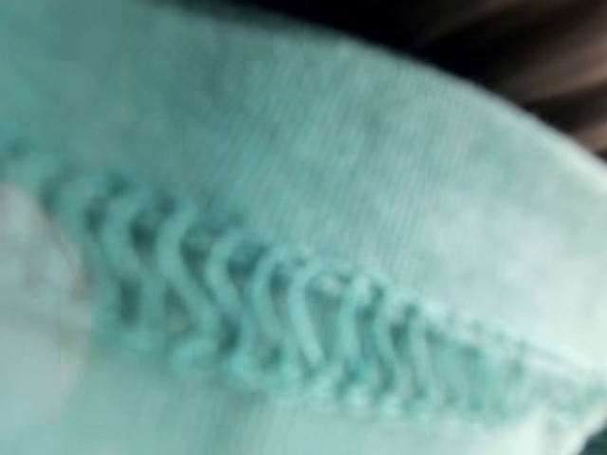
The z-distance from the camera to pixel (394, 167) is 7.3 cm.
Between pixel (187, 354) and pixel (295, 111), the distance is 5.8 cm.
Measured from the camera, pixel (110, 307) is 4.9 cm away.
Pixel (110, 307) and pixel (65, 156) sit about 2.6 cm from each other.
